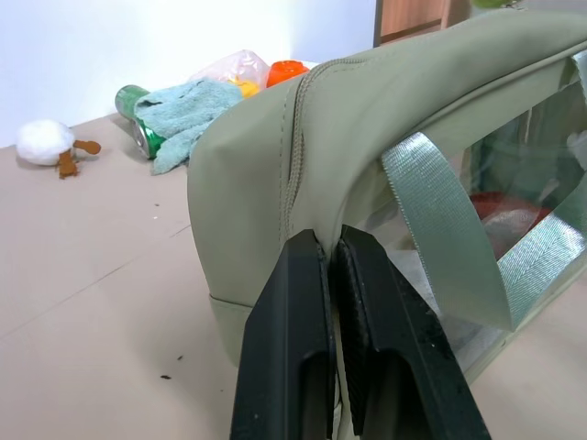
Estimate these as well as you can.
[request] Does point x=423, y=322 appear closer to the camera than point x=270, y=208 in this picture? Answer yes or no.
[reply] Yes
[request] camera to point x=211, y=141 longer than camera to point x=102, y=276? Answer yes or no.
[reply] No
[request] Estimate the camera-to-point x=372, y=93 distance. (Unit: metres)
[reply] 0.106
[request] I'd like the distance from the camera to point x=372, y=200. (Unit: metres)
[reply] 0.104
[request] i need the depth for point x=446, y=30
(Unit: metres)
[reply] 0.120
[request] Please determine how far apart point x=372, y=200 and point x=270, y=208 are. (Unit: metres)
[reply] 0.038
